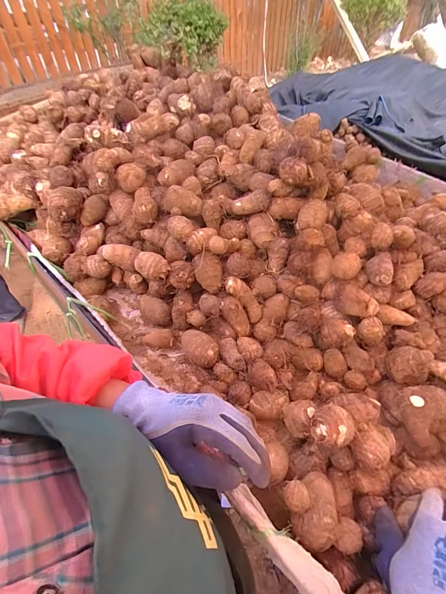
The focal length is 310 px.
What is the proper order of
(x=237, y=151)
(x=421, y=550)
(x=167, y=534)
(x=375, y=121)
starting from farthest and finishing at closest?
(x=375, y=121)
(x=237, y=151)
(x=421, y=550)
(x=167, y=534)

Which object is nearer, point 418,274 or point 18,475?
point 18,475

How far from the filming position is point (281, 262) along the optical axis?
56.0 centimetres

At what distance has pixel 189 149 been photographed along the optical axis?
0.645 m

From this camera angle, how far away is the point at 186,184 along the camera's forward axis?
0.556m

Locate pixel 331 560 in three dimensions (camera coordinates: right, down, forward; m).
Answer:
(0.120, 0.293, 0.341)

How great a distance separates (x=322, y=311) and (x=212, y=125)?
1.466 feet

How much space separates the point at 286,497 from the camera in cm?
34.0

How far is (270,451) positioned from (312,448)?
0.058m

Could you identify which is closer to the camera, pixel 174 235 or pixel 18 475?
pixel 18 475

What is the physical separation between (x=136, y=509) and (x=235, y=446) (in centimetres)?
11.2

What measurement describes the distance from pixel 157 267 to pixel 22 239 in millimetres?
286

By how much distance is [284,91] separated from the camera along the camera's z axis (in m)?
2.131

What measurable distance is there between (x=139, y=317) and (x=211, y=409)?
316mm

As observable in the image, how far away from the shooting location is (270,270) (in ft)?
1.833

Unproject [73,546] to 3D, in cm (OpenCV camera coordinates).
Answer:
(-8.1, 13.5, 16.6)

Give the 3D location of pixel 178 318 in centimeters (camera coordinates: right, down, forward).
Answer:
(-7.8, 3.7, 53.5)

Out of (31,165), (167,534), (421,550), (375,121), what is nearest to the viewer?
(167,534)

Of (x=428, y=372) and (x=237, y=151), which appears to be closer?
(x=428, y=372)

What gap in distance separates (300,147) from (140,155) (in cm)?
29.3

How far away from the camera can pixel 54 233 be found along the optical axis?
0.577m

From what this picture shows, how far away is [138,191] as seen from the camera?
578 millimetres

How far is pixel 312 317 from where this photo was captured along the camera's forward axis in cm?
50.8
